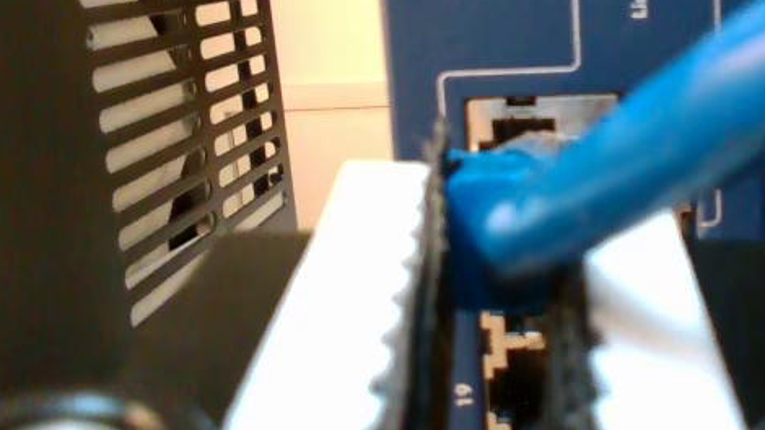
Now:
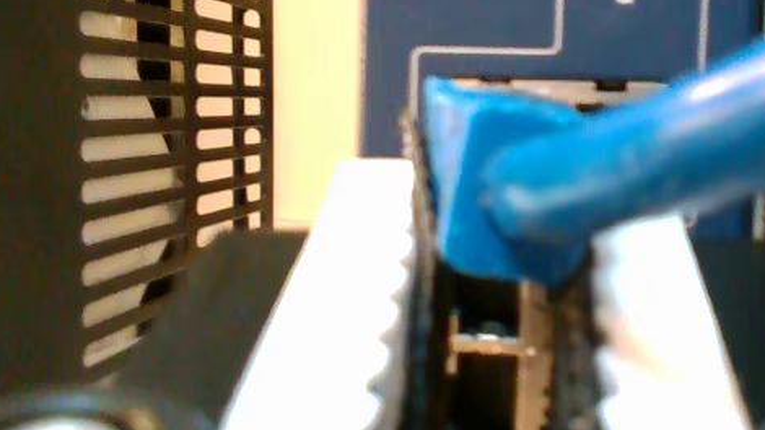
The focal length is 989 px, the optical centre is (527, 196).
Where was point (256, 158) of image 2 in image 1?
[260, 58]
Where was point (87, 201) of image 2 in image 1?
[105, 130]
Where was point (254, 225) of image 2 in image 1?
[267, 125]
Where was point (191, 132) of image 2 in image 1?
[194, 44]
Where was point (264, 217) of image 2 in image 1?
[275, 115]
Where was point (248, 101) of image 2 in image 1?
[244, 2]
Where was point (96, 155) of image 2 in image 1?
[108, 84]
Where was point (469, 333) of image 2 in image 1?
[512, 333]
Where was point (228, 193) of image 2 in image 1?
[237, 97]
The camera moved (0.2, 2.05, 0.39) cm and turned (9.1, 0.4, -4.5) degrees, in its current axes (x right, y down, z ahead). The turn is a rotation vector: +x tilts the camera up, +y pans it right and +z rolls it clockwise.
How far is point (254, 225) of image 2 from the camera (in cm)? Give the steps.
Same point in image 1: (267, 125)
Lens distortion: small
With the camera's turn undone = (267, 125) rotated by (-9.1, -0.4, 4.5) degrees = (260, 262)
Shift in y = 262 - 225 = 37 px
Pixels from centre = 262 - 196 = 66 px
Depth = (focal length × move down - pixels from centre × move ahead) / shift = (989 × 2.05 - 66 × 0.39) / 37 = (2027.45 - 25.74) / 37 = 2001.71 / 37 = 54.1 cm
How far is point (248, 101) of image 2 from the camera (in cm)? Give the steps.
Same point in image 1: (244, 2)
Lens distortion: small
With the camera's turn undone = (244, 2) rotated by (-9.1, -0.4, 4.5) degrees = (252, 140)
Shift in y = 140 - 101 = 39 px
Pixels from centre = 140 - 196 = -56 px
Depth = (focal length × move down - pixels from centre × move ahead) / shift = (989 × 2.05 - (-56) × 0.39) / 39 = (2027.45 - (-21.84)) / 39 = 2049.29 / 39 = 52.5 cm
